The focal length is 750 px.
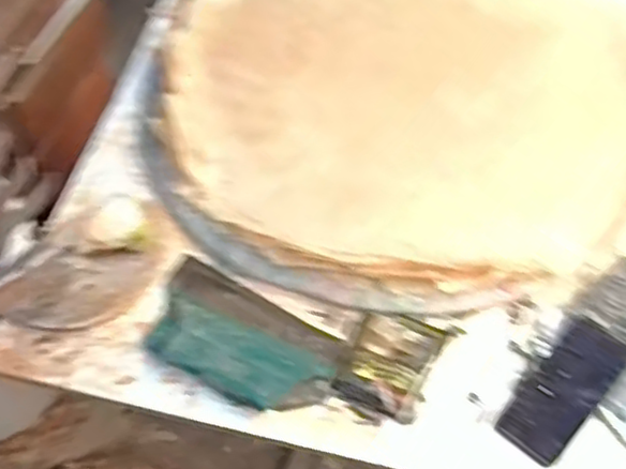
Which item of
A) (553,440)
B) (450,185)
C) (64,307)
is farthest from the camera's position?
(450,185)

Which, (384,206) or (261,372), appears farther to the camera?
(384,206)

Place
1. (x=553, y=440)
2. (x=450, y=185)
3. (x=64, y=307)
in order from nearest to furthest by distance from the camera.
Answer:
1. (x=553, y=440)
2. (x=64, y=307)
3. (x=450, y=185)

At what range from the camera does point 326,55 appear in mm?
1001

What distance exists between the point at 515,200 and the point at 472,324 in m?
0.165

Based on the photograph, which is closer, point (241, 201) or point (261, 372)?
point (261, 372)

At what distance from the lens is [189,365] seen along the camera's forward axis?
0.737 metres

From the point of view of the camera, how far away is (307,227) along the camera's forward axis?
85.6 cm

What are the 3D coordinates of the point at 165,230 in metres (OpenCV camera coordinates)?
(-0.168, -0.003, 0.866)

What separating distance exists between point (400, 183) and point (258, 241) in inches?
7.34

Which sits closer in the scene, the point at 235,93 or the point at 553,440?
the point at 553,440

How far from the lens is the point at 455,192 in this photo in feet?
2.899

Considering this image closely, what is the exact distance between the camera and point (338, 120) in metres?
0.936

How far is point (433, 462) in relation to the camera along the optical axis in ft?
2.375

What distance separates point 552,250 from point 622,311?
0.105m

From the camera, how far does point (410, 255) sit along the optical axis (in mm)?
835

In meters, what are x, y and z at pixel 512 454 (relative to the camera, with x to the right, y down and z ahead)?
(0.198, 0.218, 0.723)

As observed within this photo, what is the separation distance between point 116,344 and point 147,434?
24.65 inches

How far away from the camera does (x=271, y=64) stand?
0.985 metres

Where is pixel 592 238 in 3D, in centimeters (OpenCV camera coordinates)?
(31.7, 0.6, 85.5)

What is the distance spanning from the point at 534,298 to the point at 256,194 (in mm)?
332

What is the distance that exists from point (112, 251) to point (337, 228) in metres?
0.251

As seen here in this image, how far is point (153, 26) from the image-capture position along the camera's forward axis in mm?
1070
